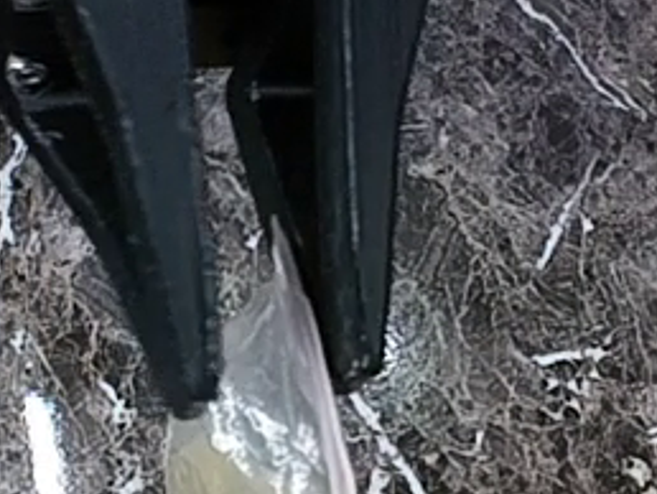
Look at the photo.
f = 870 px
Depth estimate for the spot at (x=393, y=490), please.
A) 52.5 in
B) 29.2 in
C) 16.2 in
C
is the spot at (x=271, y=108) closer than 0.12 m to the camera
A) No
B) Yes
A
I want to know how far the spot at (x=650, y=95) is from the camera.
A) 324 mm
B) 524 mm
B
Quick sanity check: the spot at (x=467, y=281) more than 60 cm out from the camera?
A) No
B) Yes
A
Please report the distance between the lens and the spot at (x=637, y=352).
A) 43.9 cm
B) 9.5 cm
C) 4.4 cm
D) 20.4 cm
A
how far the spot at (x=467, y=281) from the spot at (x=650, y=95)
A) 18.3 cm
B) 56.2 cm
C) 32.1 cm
A
